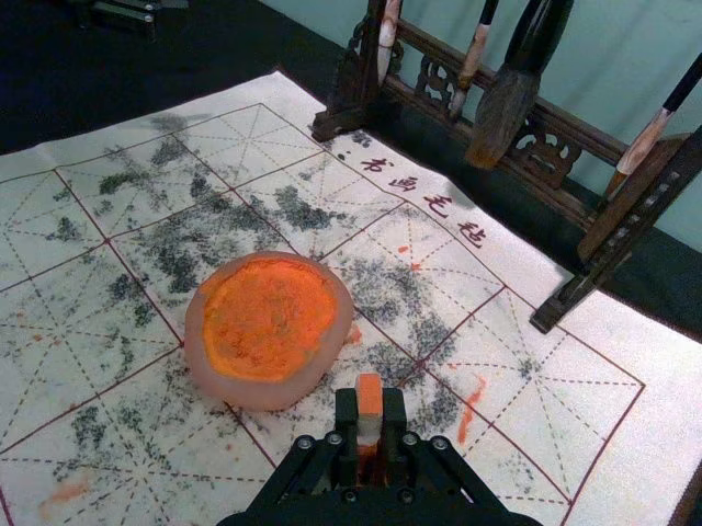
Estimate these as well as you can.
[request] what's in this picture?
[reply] A black gripper holds a small orange-tipped block over an ink-stained calligraphy mat, with a round dish of orange material and a dark rack of hanging brushes nearby.
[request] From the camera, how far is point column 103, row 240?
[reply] 0.295 m
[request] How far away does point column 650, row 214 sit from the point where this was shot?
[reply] 0.237 m
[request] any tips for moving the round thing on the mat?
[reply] Grip it gently by the outer rim and keep it level so the orange stuff inside doesn't smear or spill.
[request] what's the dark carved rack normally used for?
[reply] Hanging brushes
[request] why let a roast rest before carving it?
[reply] Resting lets the juices settle back into the meat so less runs out when you cut it.
